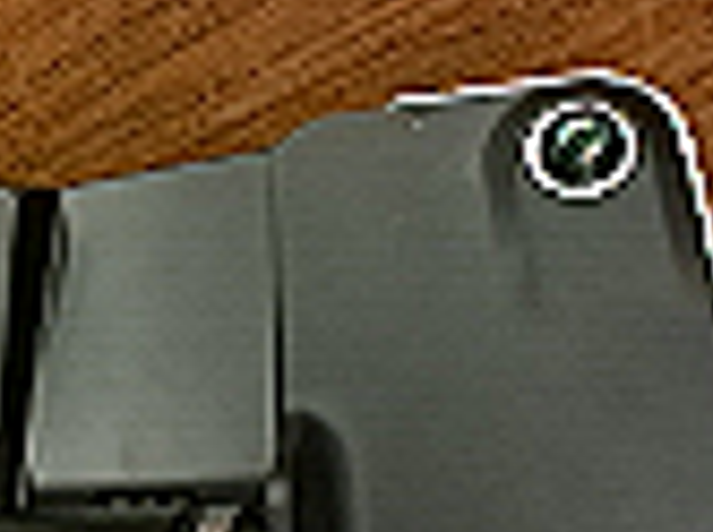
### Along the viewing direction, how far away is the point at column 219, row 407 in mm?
445

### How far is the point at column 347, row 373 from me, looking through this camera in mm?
417

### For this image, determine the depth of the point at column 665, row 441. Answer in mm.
392

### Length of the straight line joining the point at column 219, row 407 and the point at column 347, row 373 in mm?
84

